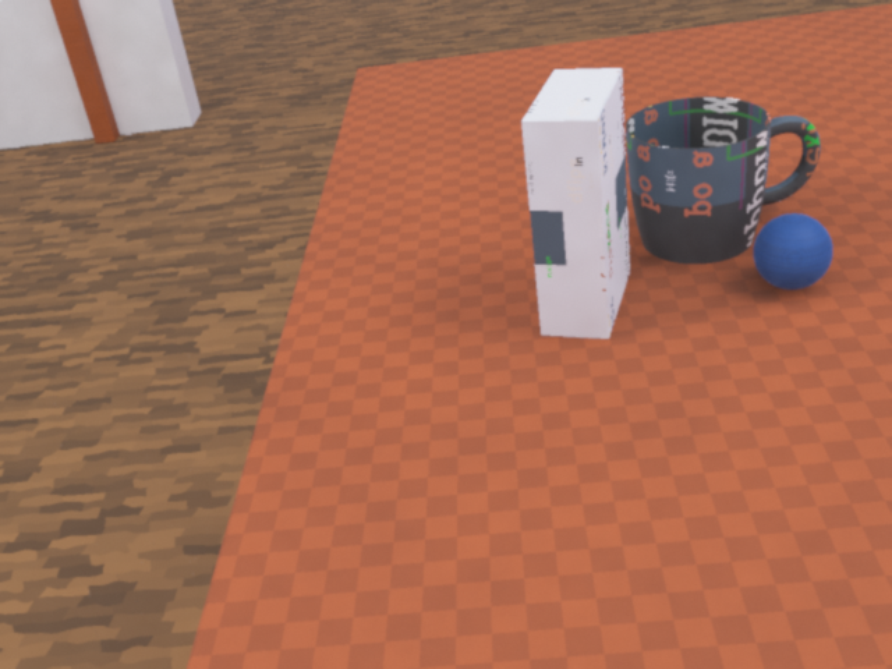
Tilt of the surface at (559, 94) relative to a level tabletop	0 degrees
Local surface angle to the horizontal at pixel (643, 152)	90 degrees
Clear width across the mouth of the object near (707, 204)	3.0 inches
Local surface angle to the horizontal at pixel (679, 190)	87 degrees
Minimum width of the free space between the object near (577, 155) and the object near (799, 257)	2.6 inches
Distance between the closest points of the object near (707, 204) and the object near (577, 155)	0.6 inches
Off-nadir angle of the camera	59 degrees
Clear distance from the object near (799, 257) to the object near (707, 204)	0.7 inches
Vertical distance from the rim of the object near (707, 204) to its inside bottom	2.6 inches
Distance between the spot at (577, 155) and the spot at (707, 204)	4.4 inches
